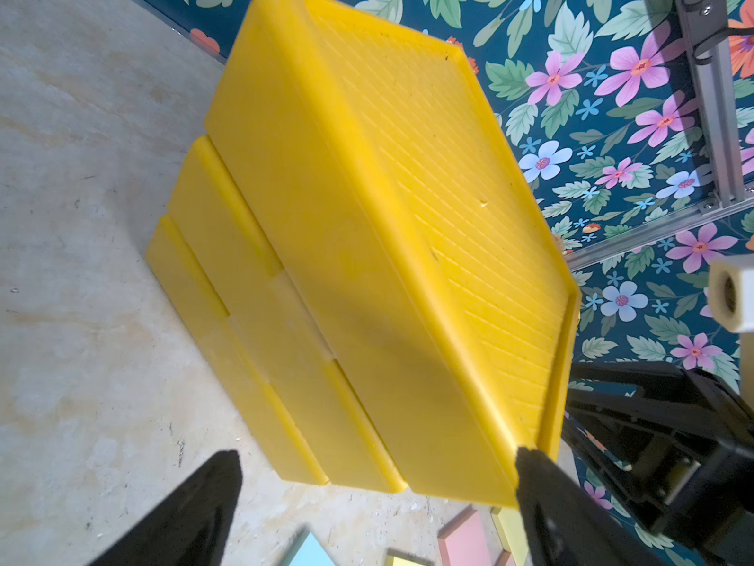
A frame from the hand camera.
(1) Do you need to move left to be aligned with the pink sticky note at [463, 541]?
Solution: No.
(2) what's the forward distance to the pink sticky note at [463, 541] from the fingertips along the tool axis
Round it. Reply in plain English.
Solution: The axial distance from the jaws to the pink sticky note at [463, 541] is 15 centimetres.
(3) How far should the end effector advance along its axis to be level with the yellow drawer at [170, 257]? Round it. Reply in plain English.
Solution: The approach depth from the fingertips to the yellow drawer at [170, 257] is about 14 centimetres.
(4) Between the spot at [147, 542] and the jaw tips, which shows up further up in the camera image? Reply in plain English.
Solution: In the camera image, the jaw tips appear further up.
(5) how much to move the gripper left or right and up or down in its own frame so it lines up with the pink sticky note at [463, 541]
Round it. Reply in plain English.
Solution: The alignment correction needed for the pink sticky note at [463, 541] in the gripper frame is 10 centimetres right and 35 centimetres down.
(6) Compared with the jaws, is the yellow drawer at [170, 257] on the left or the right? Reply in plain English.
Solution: To center on the yellow drawer at [170, 257], the arm must translate left.
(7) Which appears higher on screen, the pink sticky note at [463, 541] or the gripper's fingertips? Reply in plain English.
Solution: In the 2D image, the gripper's fingertips appear higher than the pink sticky note at [463, 541].
